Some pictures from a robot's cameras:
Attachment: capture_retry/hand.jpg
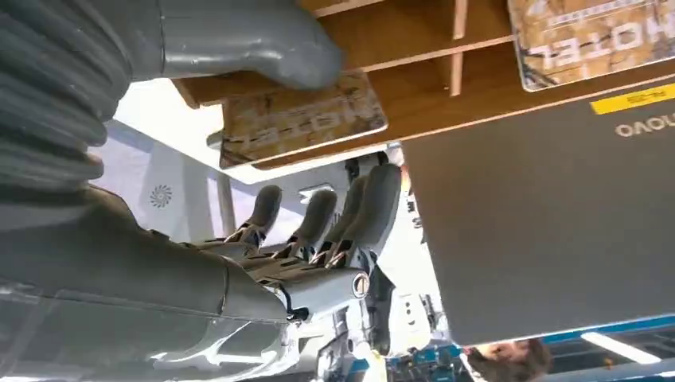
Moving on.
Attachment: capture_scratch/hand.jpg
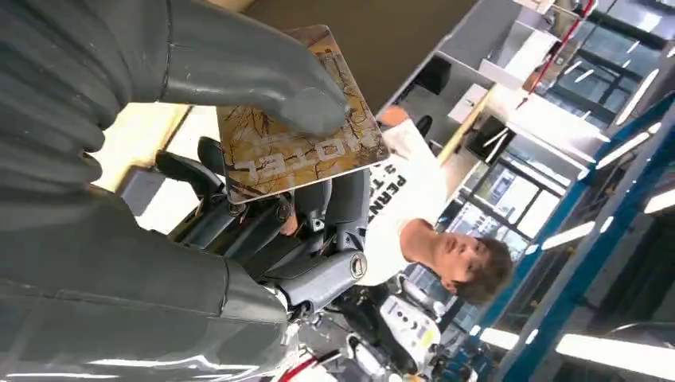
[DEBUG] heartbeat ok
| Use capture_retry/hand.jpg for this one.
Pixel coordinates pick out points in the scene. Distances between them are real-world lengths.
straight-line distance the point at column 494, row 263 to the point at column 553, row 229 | 5 centimeters |
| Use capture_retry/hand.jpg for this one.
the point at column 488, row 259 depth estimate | 24 centimeters |
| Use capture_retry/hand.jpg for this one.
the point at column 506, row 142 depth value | 27 centimeters |
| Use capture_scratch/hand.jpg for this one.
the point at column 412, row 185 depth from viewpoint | 103 centimeters |
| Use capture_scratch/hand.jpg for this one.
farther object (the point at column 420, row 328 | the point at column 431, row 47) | the point at column 420, row 328 |
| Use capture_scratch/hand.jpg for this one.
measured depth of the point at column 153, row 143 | 43 centimeters |
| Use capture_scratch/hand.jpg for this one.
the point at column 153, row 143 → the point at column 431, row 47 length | 35 centimeters |
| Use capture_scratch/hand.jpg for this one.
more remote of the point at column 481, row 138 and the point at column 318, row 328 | the point at column 481, row 138 |
